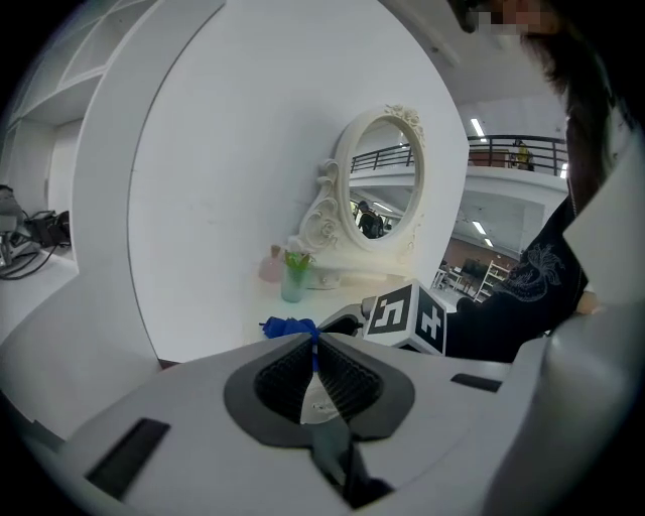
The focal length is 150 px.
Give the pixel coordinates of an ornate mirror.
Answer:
(382, 194)

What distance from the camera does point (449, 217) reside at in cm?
92.1

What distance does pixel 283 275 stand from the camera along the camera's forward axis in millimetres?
361

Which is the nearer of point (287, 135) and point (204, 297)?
point (287, 135)

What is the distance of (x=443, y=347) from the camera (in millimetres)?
111

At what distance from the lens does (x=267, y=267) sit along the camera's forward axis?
1.468 feet

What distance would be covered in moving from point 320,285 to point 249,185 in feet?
1.34

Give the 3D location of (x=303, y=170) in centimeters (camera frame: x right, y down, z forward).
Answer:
(-5.8, -31.4, 50.1)

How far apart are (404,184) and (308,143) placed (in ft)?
1.73

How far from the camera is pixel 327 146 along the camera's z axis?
49.3 centimetres

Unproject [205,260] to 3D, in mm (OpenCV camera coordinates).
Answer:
(-420, 10, 478)

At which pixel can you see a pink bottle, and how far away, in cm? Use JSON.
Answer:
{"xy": [272, 263], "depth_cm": 44.8}

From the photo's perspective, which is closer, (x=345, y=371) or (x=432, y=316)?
(x=345, y=371)

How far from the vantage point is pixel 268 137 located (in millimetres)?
417

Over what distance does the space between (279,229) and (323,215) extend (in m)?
0.17

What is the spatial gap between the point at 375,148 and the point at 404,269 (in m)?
0.65

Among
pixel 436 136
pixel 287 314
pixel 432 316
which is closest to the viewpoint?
pixel 432 316

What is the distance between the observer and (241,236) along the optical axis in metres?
0.50

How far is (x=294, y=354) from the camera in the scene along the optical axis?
8.1 cm

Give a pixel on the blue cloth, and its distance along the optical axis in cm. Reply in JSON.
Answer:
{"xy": [290, 328], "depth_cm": 24.0}

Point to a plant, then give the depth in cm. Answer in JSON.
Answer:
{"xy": [294, 275], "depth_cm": 35.5}
